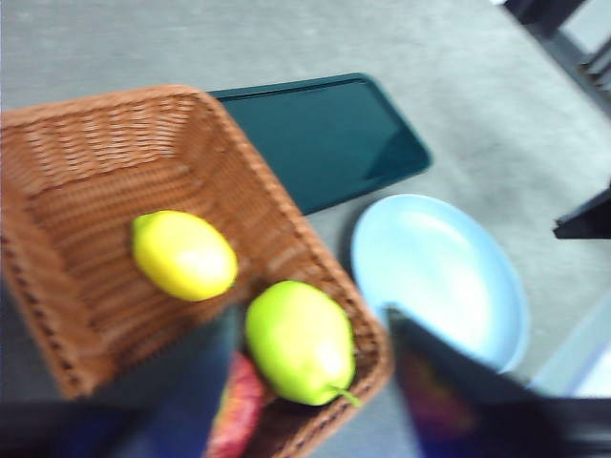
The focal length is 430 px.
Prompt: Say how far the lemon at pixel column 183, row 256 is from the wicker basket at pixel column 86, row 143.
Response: It comes to 13.3 centimetres.

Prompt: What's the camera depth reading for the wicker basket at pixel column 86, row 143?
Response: 34.4 centimetres, roughly.

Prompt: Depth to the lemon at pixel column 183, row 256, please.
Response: Looks like 29.8 centimetres.

